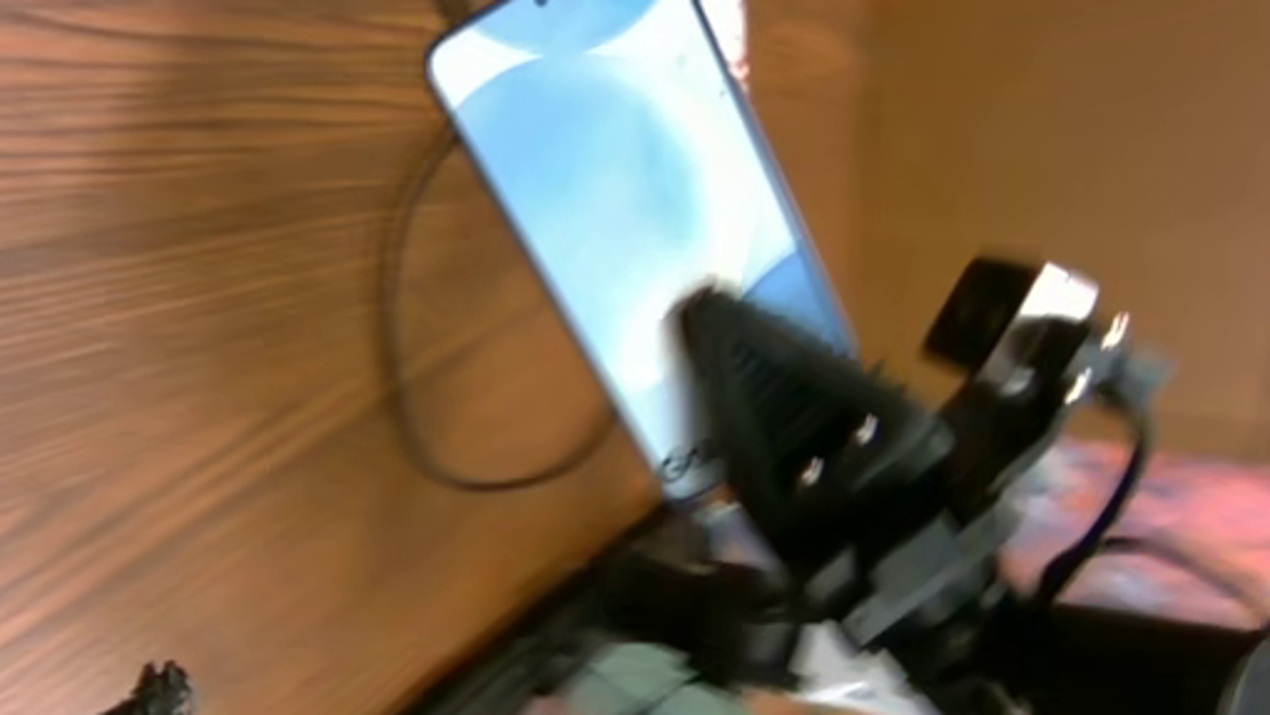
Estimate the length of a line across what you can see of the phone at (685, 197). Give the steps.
Real size ≈ 7.5 cm
Edges: (544, 279), (768, 149)
Apparent size = sqrt((768 - 544)^2 + (279 - 149)^2) = 259 px
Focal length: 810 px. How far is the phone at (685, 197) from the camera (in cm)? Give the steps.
Distance from the camera = focal length * real size / apparent size = 810 * 7.5 / 259 = 23.5 cm
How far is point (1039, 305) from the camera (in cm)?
25.4
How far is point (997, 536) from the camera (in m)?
0.23
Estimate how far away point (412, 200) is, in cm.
41.8
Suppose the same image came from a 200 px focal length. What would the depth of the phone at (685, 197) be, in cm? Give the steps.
Distance from the camera = focal length * real size / apparent size = 200 * 7.5 / 259 = 5.8 cm
